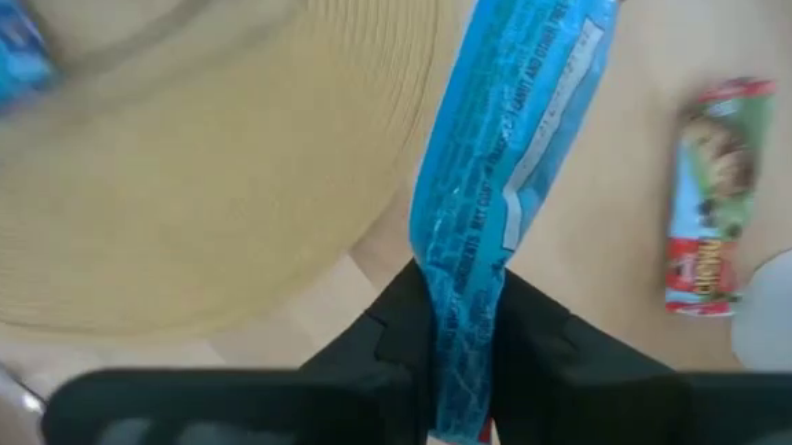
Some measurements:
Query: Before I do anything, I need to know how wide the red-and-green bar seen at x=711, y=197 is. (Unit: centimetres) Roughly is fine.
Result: about 4 centimetres
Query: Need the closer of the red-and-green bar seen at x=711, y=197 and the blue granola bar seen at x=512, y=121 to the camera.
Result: the blue granola bar
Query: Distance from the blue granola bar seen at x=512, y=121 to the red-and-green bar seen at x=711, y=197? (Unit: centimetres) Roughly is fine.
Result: about 21 centimetres
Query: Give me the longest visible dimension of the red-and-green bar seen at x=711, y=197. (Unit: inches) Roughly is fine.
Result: about 5 inches
